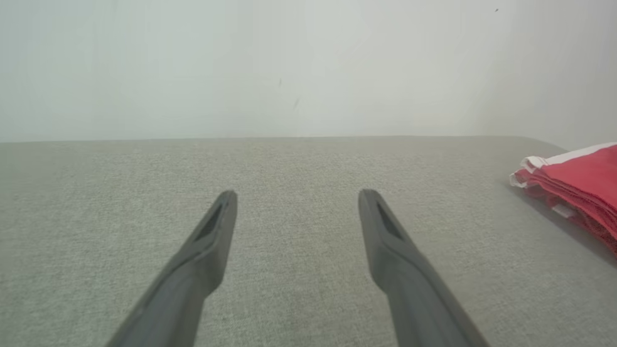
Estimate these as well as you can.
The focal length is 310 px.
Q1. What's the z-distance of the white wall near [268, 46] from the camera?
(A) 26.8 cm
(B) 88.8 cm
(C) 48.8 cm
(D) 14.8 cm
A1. (C)

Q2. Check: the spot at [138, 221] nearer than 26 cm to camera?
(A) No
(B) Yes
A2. (B)

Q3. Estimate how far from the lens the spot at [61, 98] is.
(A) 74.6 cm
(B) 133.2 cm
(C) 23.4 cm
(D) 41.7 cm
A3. (D)

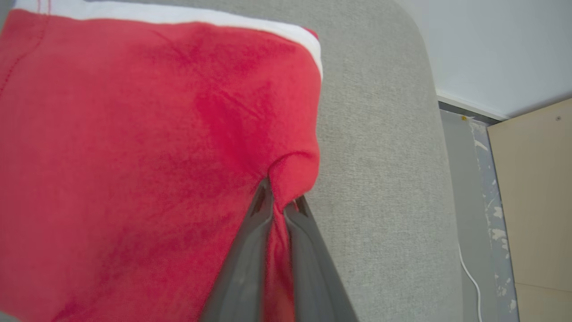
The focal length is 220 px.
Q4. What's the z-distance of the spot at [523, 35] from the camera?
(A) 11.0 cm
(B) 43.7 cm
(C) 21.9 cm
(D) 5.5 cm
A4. (B)

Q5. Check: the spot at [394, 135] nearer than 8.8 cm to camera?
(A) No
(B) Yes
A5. (A)

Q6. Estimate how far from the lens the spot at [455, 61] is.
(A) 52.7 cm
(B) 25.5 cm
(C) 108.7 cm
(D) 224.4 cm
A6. (A)

